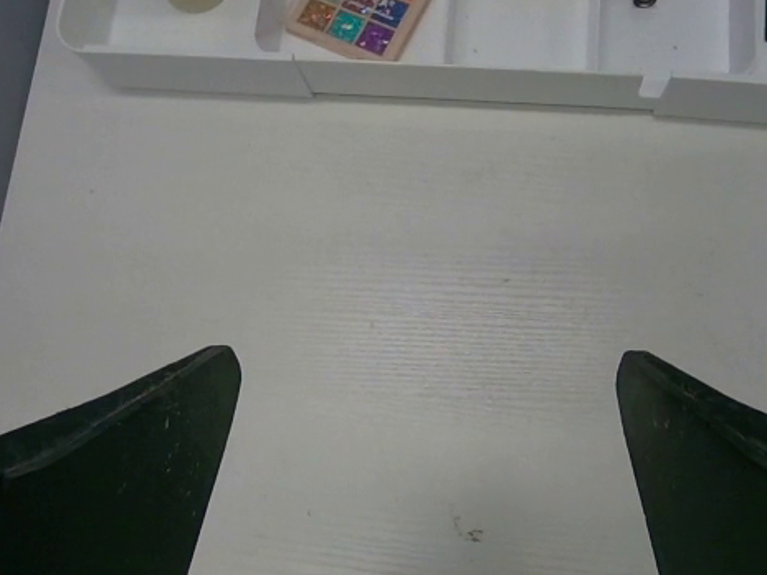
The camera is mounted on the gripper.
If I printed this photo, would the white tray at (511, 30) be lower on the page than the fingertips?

No

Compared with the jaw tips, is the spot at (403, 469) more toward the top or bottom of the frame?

Bottom

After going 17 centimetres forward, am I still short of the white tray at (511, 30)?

Yes

